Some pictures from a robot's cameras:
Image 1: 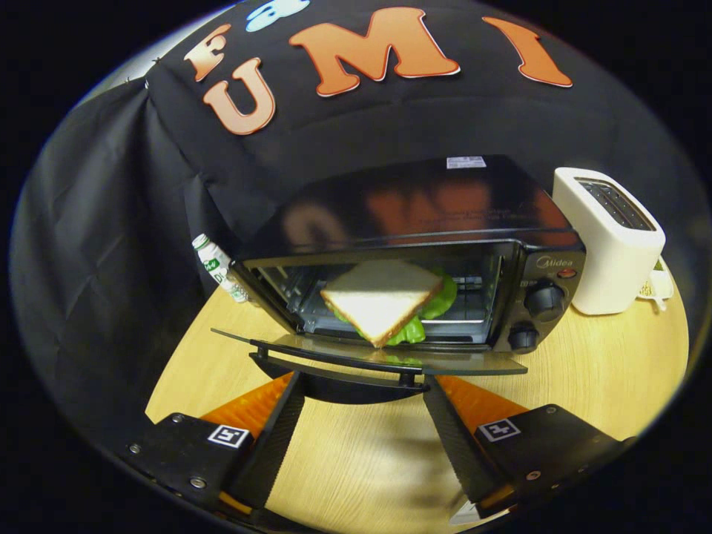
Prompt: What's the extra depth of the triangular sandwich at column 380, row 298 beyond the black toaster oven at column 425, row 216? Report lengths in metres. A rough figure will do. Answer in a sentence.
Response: The triangular sandwich at column 380, row 298 is more remote from the camera than the black toaster oven at column 425, row 216 by 0.05 m.

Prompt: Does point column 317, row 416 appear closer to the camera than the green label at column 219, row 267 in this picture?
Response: Yes.

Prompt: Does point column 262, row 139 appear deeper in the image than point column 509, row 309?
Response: Yes.

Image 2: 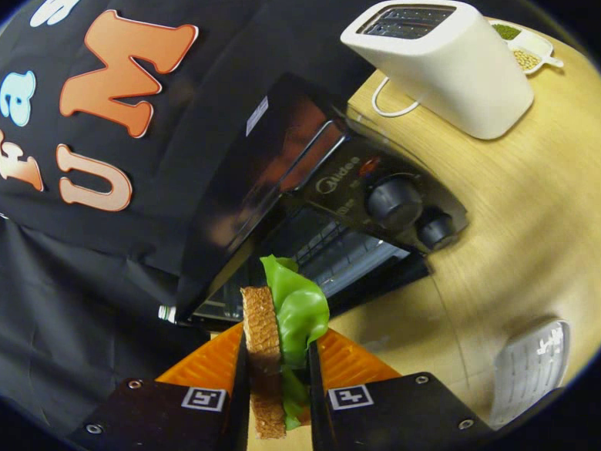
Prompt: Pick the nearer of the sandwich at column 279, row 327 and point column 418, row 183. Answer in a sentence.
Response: Of the sandwich at column 279, row 327 and point column 418, row 183, the camera is closer to the sandwich at column 279, row 327.

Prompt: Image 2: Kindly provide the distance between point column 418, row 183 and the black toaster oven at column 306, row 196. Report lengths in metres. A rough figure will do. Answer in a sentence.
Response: The estimated distance from the black toaster oven at column 306, row 196 to point column 418, row 183 is 0.07 m.

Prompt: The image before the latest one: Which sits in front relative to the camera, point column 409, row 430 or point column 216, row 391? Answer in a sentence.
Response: Of point column 409, row 430 and point column 216, row 391, nearest the camera position is point column 409, row 430.

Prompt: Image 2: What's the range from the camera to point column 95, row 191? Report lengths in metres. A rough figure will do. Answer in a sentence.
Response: Seen from the camera, point column 95, row 191 lies at a depth of 0.59 m.

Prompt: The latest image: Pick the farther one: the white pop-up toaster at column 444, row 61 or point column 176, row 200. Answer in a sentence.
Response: As for the white pop-up toaster at column 444, row 61 and point column 176, row 200, the farther away is point column 176, row 200.

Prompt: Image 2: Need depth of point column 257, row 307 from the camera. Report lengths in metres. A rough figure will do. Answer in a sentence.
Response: Looking through the camera, point column 257, row 307 is about 0.12 m away.

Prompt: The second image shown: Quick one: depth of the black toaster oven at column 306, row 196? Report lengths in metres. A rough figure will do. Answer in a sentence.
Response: The camera depth at the black toaster oven at column 306, row 196 is 0.13 m.

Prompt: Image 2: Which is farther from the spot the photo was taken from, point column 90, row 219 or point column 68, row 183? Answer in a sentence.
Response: Checking point column 90, row 219 against point column 68, row 183, the farther from the camera turns out to be point column 90, row 219.

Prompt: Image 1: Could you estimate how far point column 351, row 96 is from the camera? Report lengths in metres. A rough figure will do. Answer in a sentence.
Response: Point column 351, row 96 lies at roughly 0.43 m from the camera.

